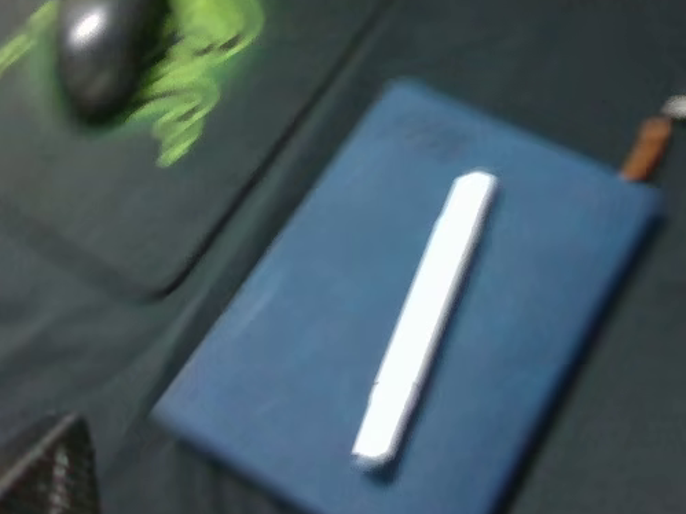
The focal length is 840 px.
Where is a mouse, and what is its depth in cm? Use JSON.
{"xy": [114, 6], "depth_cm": 46.4}
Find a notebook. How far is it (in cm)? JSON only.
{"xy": [267, 397], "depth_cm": 38.1}
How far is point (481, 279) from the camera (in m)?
0.397
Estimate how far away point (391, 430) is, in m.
0.360
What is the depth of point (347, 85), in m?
0.471
